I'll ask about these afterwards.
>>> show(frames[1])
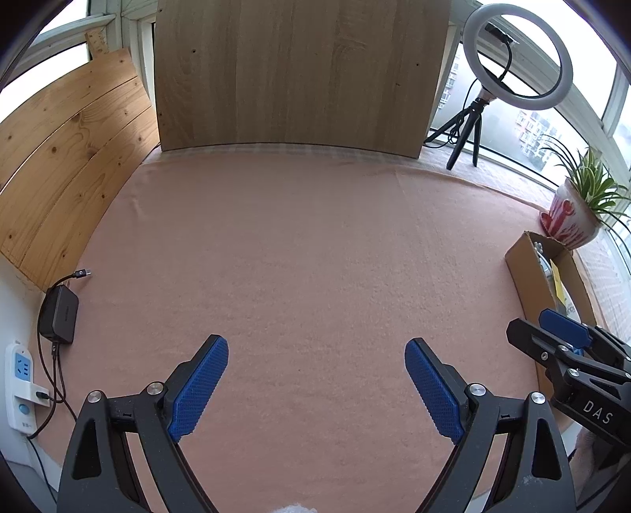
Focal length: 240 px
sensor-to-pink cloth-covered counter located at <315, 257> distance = 27.4 centimetres
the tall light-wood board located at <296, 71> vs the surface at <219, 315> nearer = The surface at <219, 315>
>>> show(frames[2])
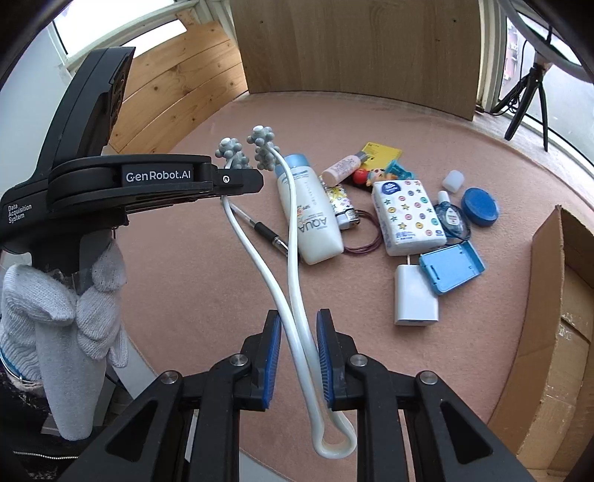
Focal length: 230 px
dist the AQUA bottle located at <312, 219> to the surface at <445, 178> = 18.0 centimetres
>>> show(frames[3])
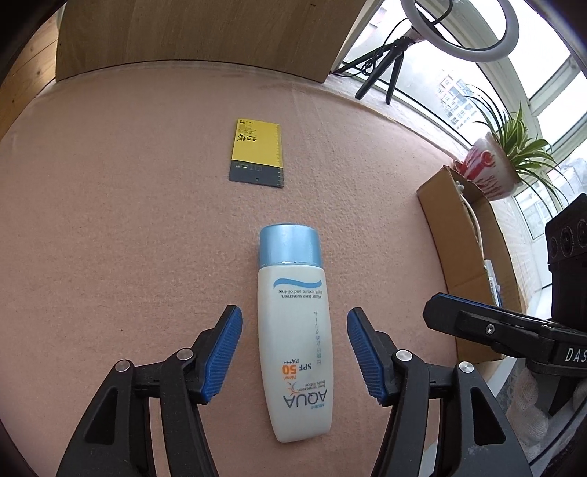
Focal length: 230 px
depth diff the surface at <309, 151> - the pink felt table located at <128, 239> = 10.2 centimetres
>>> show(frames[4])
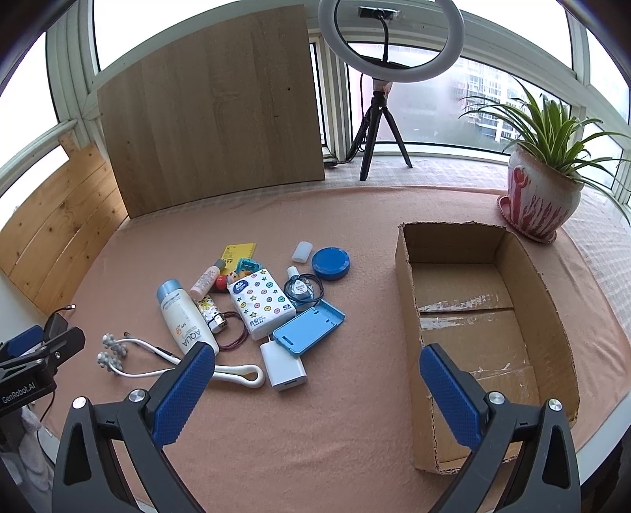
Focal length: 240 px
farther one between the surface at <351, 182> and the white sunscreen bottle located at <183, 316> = The surface at <351, 182>
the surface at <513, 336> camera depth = 21.2 centimetres
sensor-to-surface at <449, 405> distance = 7.4 centimetres
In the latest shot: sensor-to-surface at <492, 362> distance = 19.8 centimetres
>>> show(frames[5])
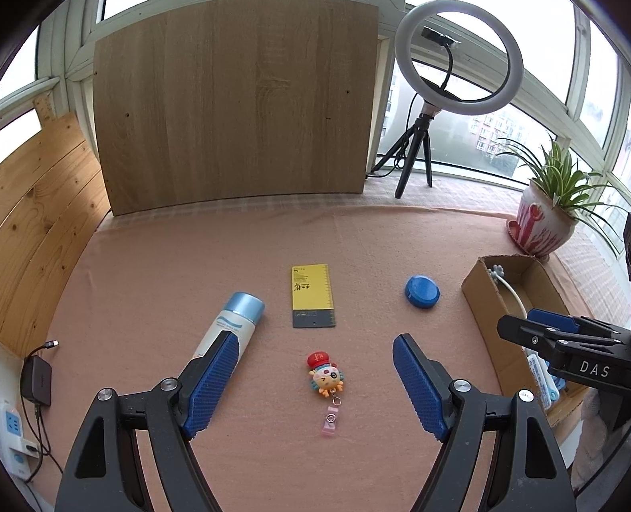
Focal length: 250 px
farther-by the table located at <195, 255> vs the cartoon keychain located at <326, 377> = 12.2 centimetres
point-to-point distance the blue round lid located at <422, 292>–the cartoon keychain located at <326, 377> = 17.1 centimetres
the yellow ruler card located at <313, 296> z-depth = 30.0 centimetres
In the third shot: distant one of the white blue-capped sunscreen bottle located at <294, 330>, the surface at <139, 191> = The surface at <139, 191>
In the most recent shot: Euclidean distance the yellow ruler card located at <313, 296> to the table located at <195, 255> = 18.5 centimetres
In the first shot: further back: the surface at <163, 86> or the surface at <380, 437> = The surface at <163, 86>
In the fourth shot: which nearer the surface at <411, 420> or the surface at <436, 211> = The surface at <411, 420>
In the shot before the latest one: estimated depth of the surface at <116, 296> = 33.2 centimetres
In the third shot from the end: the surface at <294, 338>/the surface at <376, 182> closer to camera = The surface at <294, 338>
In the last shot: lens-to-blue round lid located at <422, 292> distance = 30.1 centimetres
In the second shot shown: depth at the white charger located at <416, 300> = 16.1 centimetres
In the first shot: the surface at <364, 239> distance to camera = 29.6 centimetres
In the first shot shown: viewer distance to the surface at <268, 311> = 23.2 centimetres
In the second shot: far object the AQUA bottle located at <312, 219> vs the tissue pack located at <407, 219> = The AQUA bottle
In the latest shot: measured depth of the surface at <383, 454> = 17.2 centimetres
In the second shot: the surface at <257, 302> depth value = 21.1 centimetres
